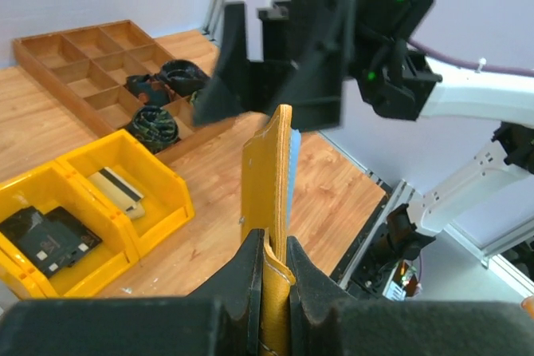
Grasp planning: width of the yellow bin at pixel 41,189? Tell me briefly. Somewhere near 4.7 in.
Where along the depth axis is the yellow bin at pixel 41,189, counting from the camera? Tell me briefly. 18.9 in, roughly.
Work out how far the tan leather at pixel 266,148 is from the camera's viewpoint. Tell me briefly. Looks like 5.7 in.
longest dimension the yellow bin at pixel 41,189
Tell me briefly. close to 7.2 in
